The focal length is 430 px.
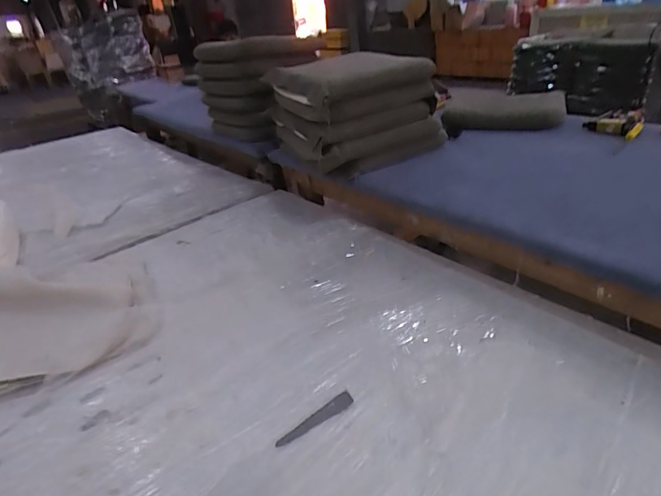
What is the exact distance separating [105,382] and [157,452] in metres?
0.235

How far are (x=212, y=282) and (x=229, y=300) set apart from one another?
120 millimetres

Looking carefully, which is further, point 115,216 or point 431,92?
point 115,216

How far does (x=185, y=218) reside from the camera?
151.3 centimetres

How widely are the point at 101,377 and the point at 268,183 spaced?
1047 millimetres

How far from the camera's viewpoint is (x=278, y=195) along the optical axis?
1.615 meters

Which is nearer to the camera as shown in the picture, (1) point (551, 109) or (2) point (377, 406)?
(2) point (377, 406)

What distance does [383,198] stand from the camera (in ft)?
4.162

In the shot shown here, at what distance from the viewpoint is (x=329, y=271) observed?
1.147 meters

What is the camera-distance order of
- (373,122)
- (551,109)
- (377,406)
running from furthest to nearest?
(551,109)
(373,122)
(377,406)

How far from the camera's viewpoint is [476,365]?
2.593 feet

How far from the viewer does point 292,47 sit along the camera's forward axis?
5.085ft

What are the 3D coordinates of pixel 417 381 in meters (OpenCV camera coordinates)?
(0.157, 0.241, 0.774)

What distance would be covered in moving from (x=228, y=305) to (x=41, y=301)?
1.669 ft

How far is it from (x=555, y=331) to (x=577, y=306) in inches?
5.01

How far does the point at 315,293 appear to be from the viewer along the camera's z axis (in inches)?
41.68

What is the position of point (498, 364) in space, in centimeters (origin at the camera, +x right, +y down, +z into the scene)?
(30.9, 21.4, 78.5)

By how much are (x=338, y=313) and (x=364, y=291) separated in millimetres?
97

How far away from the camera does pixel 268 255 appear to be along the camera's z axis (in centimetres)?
122.7

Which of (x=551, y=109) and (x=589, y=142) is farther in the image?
(x=551, y=109)

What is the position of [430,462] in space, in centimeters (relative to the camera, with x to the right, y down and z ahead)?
(15.0, 32.4, 64.2)

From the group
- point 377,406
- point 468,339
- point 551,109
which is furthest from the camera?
point 551,109

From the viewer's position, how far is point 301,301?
1.038 metres
